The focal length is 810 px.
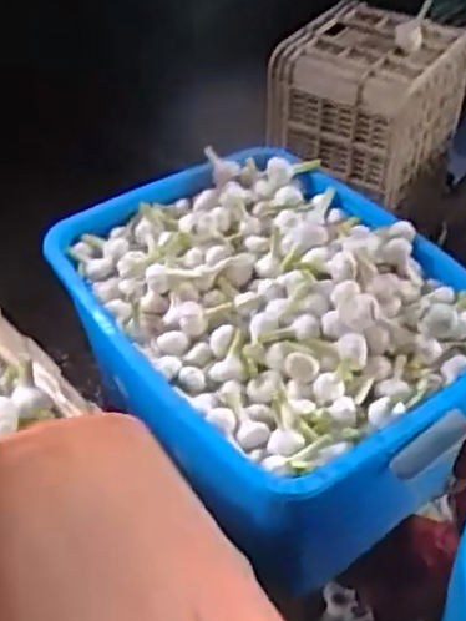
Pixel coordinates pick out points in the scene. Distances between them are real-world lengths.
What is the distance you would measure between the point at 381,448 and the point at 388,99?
0.747m

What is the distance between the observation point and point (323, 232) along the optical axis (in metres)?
1.302

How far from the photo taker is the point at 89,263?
1.362 meters

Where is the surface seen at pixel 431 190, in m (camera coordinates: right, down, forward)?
(0.514, -0.310, 2.103)

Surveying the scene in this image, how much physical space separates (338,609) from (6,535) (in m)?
0.968

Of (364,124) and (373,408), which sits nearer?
(373,408)

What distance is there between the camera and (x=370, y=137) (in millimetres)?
1582

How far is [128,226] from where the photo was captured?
4.652 ft

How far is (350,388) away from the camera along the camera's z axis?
3.663 feet

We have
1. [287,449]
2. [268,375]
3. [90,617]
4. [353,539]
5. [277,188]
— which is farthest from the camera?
[277,188]

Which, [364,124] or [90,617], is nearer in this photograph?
[90,617]

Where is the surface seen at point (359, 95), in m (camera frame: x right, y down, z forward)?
(0.236, -0.399, 1.526)

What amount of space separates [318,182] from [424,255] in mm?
260

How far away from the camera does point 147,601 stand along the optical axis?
439mm

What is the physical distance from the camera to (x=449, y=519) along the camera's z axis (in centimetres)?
138.4

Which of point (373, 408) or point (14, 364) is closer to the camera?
point (373, 408)

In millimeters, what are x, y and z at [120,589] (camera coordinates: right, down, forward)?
(-61, 151, 438)

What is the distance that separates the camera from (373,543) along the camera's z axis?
4.295 ft

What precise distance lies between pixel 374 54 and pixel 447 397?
782 millimetres

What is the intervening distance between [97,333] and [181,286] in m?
0.157

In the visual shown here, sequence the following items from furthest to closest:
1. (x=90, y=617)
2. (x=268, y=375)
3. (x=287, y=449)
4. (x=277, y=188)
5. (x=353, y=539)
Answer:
1. (x=277, y=188)
2. (x=353, y=539)
3. (x=268, y=375)
4. (x=287, y=449)
5. (x=90, y=617)

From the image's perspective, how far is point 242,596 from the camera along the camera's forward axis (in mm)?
484

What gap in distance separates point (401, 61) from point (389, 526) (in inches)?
33.93
